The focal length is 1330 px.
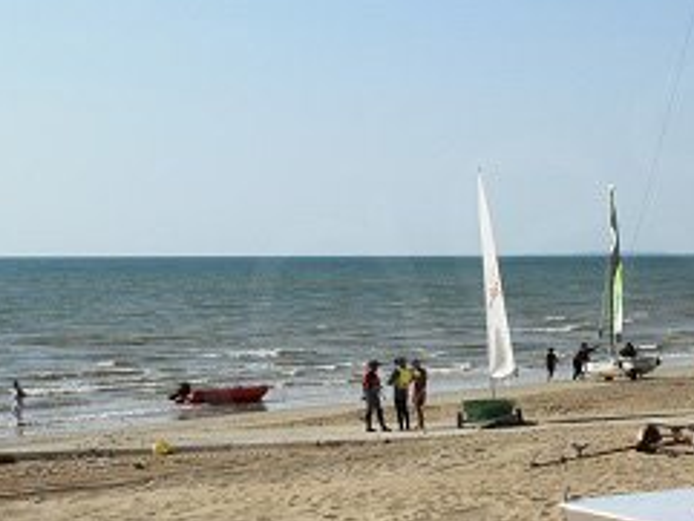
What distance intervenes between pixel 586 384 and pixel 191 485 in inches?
797

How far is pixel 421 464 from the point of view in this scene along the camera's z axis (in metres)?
19.4

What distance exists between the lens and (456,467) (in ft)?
61.5

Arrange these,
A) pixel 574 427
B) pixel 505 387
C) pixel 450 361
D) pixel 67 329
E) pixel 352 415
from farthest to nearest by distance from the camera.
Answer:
pixel 67 329
pixel 450 361
pixel 505 387
pixel 352 415
pixel 574 427

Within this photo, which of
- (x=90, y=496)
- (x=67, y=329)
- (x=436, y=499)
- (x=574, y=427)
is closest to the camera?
(x=436, y=499)

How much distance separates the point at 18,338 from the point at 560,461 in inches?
1957

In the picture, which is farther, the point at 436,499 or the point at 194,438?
the point at 194,438

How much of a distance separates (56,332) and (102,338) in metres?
4.75

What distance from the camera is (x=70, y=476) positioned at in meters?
21.8

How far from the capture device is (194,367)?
49785 millimetres

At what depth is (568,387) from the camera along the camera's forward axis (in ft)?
120

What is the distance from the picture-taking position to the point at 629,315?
7443 centimetres

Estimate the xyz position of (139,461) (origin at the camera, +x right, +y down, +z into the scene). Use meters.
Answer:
(-3.52, 3.47, 23.45)

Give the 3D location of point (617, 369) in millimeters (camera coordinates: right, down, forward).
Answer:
(7843, 3188, 37977)

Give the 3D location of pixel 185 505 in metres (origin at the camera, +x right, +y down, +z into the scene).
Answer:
(-1.95, 3.02, 16.70)

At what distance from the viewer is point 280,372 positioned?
1863 inches

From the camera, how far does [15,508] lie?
58.4ft

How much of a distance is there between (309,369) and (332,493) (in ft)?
103

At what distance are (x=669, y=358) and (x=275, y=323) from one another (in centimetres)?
3230

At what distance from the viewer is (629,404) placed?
97.8 ft

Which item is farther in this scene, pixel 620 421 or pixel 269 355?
pixel 269 355

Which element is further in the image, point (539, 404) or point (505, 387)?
point (505, 387)

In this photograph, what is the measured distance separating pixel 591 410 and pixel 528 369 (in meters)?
16.6
